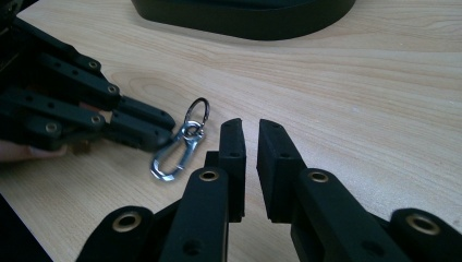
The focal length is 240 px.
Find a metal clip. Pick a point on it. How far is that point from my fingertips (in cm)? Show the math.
Where the fingertips would meet: pixel (249, 144), depth ≈ 11.2 cm
Metal clip: pixel (190, 133), depth ≈ 17.7 cm
Ahead = object depth − fingertip depth = 17.7 − 11.2 = 6.5 cm
Right of the fingertips ≈ -3.9 cm
Down from the fingertips ≈ -0.4 cm
Straight-line distance = √(ahead² + right² + down²) = √(6.5² + (-3.9)² + (-0.4)²) = 7.6 cm
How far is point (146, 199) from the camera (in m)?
0.15
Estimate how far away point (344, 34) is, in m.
0.20
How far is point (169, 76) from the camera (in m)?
0.23
